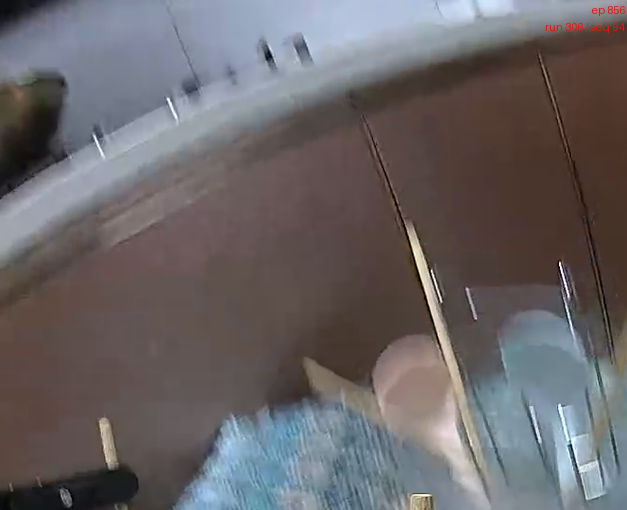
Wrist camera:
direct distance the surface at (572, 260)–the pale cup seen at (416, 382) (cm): 59
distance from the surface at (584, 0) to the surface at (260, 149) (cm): 54
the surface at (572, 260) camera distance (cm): 81
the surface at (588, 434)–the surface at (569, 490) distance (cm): 3
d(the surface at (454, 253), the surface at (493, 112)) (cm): 20
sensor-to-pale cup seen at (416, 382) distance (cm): 32
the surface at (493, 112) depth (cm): 73
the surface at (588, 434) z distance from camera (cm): 23
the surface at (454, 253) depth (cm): 73
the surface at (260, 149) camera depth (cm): 62
